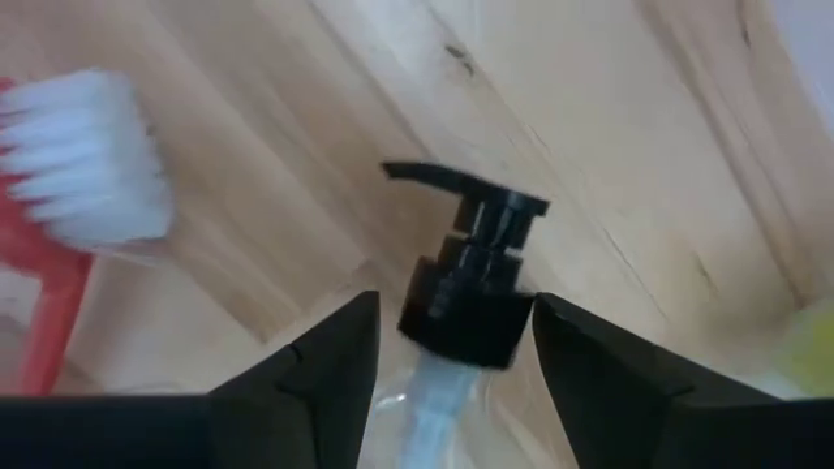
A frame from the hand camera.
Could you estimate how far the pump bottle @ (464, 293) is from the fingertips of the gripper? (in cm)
Close to 0.7 centimetres.

